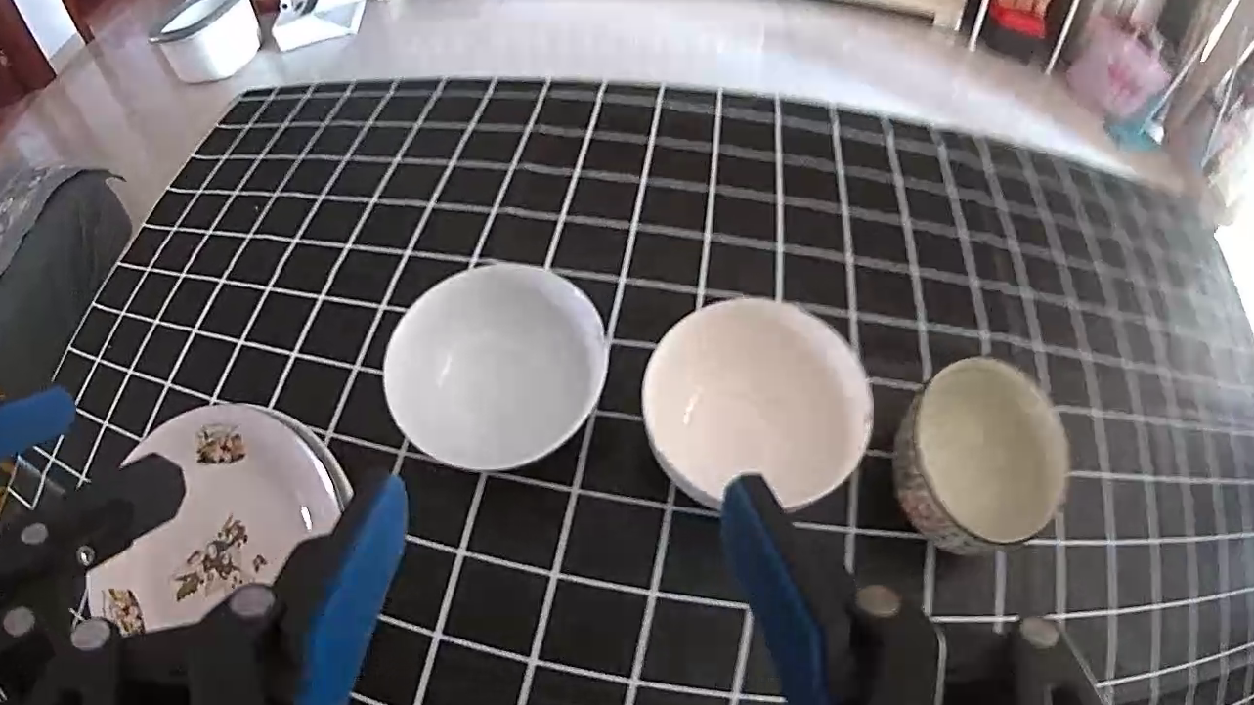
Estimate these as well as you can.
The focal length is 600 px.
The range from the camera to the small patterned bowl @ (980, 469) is 24.3cm.
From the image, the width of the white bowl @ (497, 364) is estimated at 11.1cm.
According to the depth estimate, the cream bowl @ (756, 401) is 28.5cm from the camera.
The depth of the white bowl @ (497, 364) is 30.7cm.
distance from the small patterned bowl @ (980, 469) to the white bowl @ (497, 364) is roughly 25.9cm
